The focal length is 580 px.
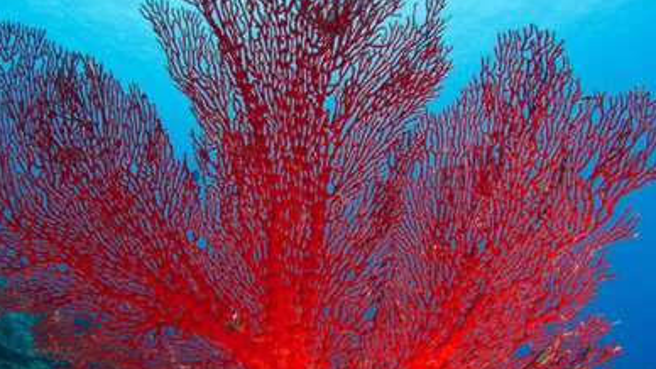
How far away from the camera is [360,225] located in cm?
396

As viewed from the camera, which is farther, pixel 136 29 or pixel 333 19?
pixel 136 29

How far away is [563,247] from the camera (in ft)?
13.7

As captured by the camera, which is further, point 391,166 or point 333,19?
point 391,166

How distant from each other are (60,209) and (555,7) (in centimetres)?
4840

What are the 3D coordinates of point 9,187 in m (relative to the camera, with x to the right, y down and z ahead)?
(-2.23, 0.02, 3.83)

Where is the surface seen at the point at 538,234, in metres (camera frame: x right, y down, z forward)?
(1.42, 0.34, 4.11)

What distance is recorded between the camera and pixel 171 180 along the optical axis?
3.89 metres

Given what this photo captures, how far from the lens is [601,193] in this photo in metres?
4.15

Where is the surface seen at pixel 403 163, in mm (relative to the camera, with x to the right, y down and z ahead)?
(536, -150, 4307)

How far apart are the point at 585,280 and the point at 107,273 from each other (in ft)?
11.2

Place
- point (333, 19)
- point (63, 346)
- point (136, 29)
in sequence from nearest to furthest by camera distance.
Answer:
point (333, 19) < point (63, 346) < point (136, 29)

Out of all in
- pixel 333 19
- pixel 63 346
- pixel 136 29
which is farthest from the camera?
pixel 136 29

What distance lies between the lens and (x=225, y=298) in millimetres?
3738

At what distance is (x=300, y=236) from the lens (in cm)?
362

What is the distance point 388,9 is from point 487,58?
0.89m

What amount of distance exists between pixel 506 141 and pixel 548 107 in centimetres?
37

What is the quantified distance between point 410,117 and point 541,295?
1.58 metres

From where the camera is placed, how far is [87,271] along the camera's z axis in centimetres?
375

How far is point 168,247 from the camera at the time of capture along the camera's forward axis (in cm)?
372

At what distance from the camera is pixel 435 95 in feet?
13.7

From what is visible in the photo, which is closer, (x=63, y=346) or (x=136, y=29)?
(x=63, y=346)

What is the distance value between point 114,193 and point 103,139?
0.42 metres
